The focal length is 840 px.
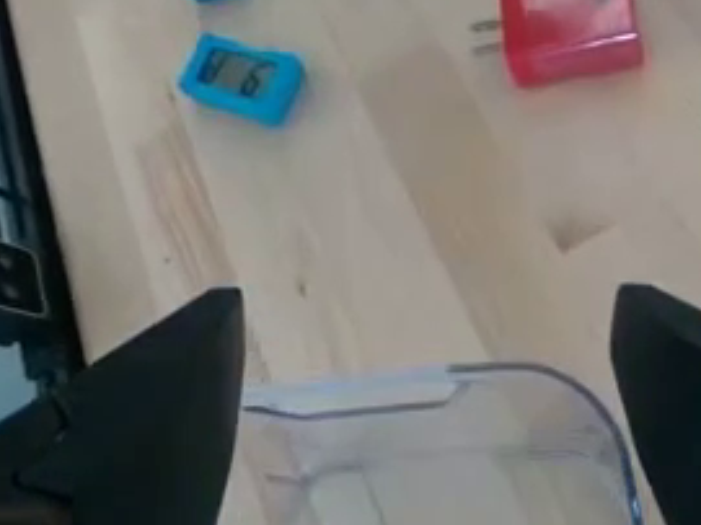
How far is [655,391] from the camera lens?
0.095 metres

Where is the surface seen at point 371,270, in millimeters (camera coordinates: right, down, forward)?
(9, 3, 383)

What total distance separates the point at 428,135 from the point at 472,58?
1.70 inches

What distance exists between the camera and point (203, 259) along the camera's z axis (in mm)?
424

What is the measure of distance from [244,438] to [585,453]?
0.494 feet

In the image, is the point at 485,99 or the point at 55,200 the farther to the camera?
the point at 55,200

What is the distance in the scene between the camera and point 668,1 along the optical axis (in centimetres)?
35.8

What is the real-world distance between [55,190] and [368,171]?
0.648ft

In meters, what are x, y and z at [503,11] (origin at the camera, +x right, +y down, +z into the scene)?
(0.067, -0.110, 0.358)

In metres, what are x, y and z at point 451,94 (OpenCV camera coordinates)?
(0.048, -0.080, 0.391)

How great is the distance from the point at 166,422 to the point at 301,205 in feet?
1.094

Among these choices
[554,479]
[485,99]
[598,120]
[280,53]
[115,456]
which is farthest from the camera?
[280,53]

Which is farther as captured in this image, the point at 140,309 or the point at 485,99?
the point at 140,309

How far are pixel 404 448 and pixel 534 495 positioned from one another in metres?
0.055

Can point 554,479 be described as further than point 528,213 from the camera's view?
No

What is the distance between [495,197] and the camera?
367 mm

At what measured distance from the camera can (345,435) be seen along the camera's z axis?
0.367 metres

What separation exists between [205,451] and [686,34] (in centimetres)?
32.7

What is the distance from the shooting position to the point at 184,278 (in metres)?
0.426

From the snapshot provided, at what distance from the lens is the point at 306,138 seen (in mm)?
418

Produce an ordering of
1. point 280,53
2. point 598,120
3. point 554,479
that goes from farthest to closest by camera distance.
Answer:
point 280,53 → point 598,120 → point 554,479

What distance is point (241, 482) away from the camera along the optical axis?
0.382 meters

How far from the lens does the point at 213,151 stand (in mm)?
441
